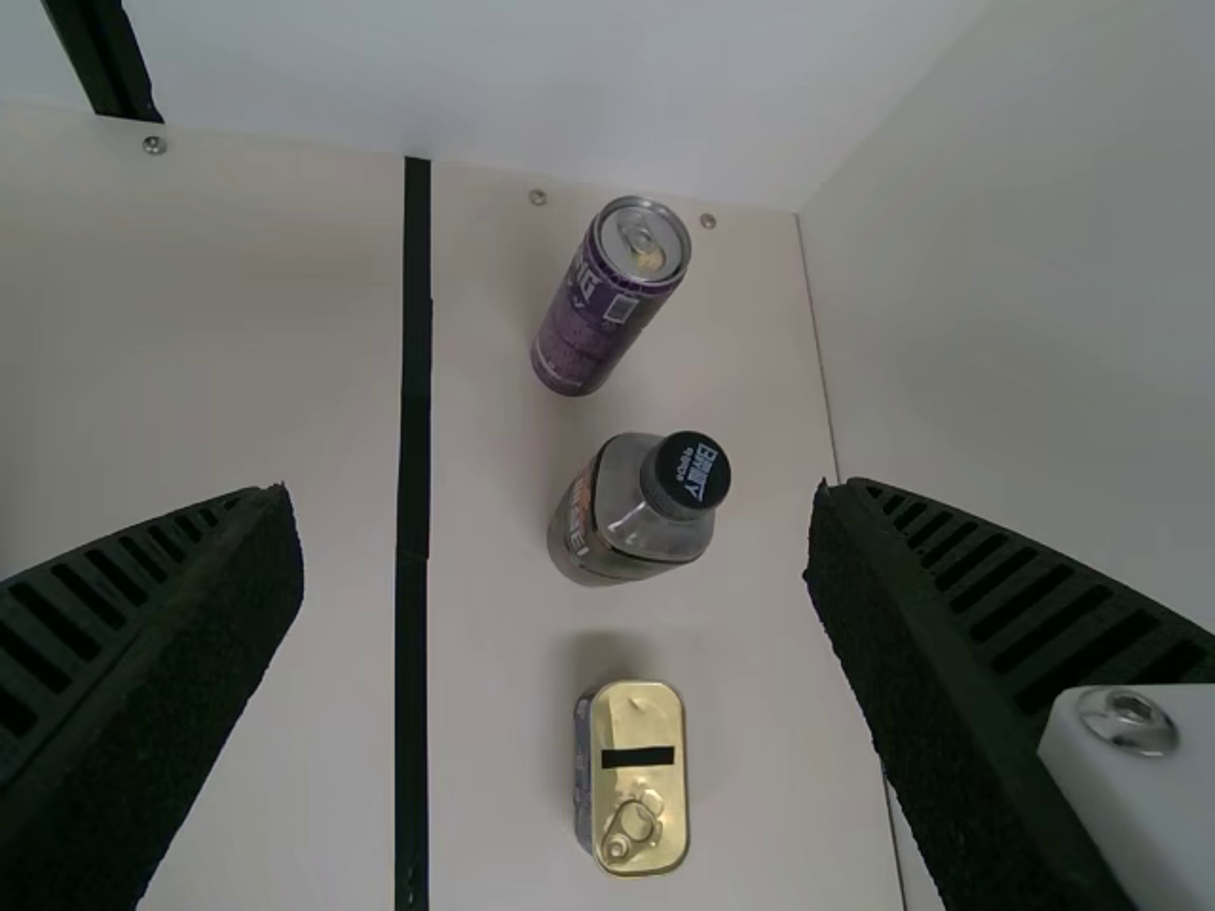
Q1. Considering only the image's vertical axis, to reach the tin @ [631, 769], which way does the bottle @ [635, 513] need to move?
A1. down

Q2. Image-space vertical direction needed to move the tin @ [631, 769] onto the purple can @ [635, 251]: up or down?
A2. up

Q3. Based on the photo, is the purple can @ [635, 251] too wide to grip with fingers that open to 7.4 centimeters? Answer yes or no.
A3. no

